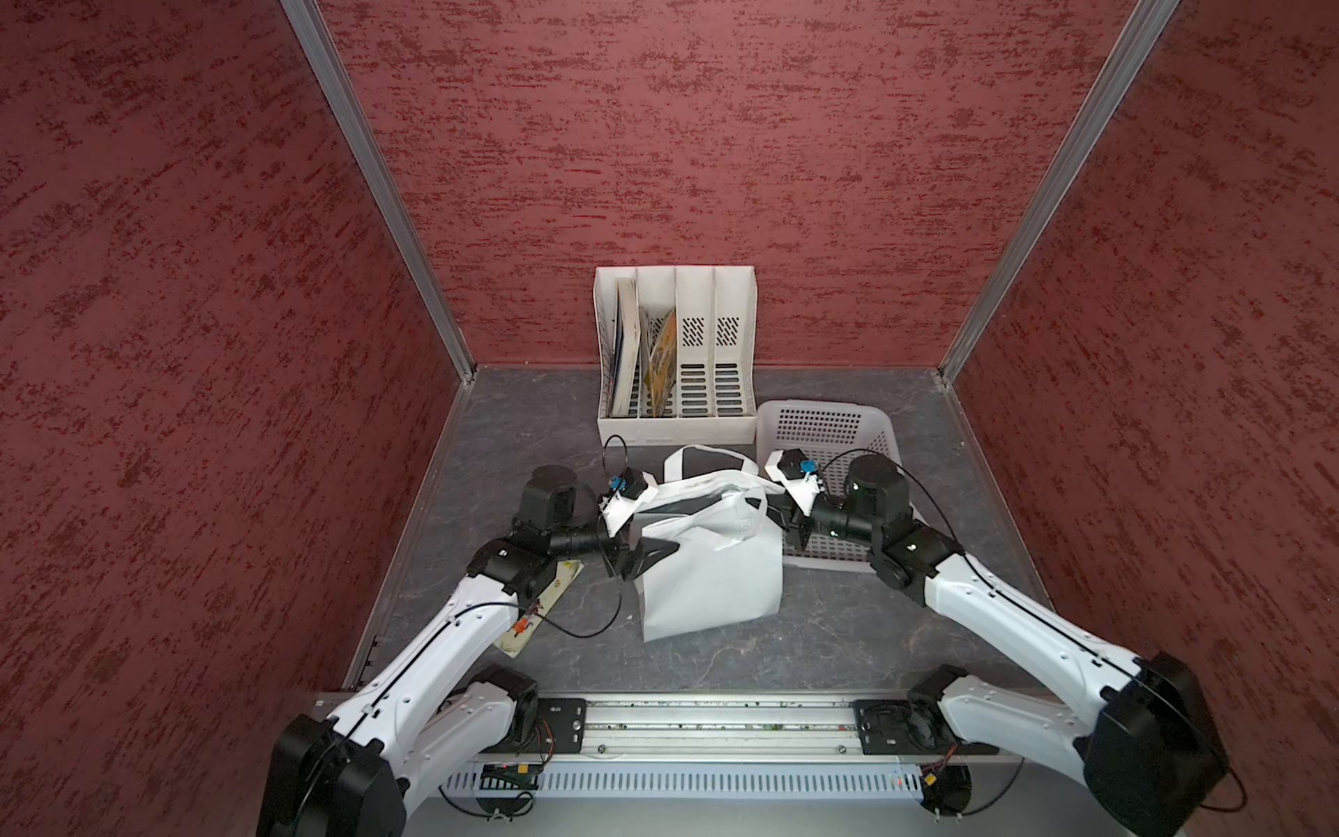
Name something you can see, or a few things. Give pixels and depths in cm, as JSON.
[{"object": "white perforated plastic basket", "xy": [830, 434], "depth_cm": 105.8}, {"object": "aluminium base rail", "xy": [622, 731], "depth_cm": 76.4}, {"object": "yellow story book", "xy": [659, 335], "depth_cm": 96.9}, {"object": "white plastic file organizer", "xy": [675, 345], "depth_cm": 104.8}]
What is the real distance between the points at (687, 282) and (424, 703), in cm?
84.0
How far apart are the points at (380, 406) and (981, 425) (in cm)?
125.5
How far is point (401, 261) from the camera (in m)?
0.998
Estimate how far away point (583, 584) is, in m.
0.894
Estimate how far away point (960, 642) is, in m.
0.835
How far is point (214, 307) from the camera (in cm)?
59.9
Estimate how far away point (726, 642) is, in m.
0.836
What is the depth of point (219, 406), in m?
0.606
